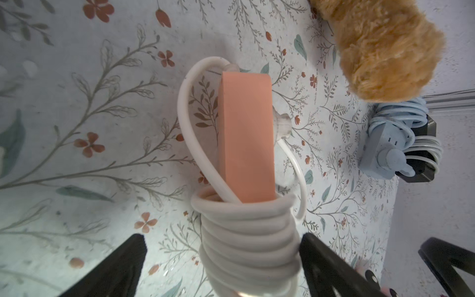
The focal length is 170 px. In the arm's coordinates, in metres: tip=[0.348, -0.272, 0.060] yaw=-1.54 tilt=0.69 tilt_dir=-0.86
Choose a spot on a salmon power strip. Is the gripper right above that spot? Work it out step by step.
Salmon power strip: at (245, 134)
Spot straight below the gripper: (226, 241)
Gap right in the picture ≈ 0.016 m
Gap up in the picture ≈ 0.058 m
Picture right, in the arm's axes = (cos(yaw), sin(yaw)) = (cos(-1.54), sin(-1.54)) = (0.031, -1.000)
Picture up, in the arm's axes = (-sin(yaw), cos(yaw)) = (1.000, 0.031)
Move = gap right × picture right + gap up × picture up = 0.016 × (0.031, -1.000) + 0.058 × (1.000, 0.031) = (0.058, -0.014) m
New position = tip + move = (0.348, -0.272) + (0.058, -0.014) = (0.406, -0.286) m
Distance to move = √(0.058² + (-0.014)²) = 0.060 m
Lined up (within 0.02 m)? 0.060 ≥ 0.02, so no
